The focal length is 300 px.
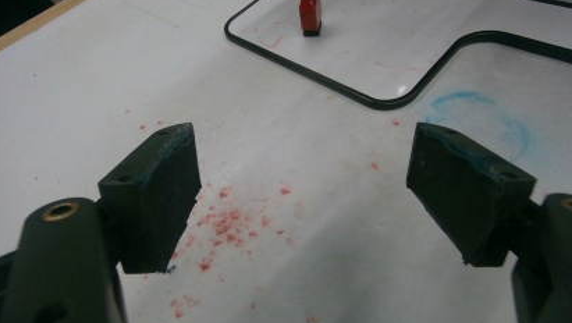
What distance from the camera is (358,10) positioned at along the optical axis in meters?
0.214

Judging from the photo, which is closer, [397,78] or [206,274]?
[206,274]

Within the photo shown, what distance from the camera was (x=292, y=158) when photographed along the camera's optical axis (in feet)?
0.528

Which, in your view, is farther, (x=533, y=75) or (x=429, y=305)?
(x=533, y=75)

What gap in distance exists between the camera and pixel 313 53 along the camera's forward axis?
19.8 cm

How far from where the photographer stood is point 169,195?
88mm

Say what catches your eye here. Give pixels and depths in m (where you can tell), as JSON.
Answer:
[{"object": "handled board", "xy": [356, 95], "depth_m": 0.171}, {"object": "faint blue ring", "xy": [480, 113]}]

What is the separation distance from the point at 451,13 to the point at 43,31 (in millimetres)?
374

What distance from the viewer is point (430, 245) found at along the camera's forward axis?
0.406 feet

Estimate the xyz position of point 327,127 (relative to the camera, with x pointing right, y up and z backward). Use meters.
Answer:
(0.023, 0.019, -0.167)

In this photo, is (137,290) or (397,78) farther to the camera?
(397,78)

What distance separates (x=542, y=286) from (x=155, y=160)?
9.5 centimetres

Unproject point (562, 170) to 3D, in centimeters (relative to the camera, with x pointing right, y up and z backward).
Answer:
(12.0, -0.4, -12.9)

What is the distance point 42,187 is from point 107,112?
0.063 m

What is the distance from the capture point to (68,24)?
305 millimetres

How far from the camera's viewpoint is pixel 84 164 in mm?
189

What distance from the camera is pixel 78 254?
60 millimetres

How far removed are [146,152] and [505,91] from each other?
0.571 ft
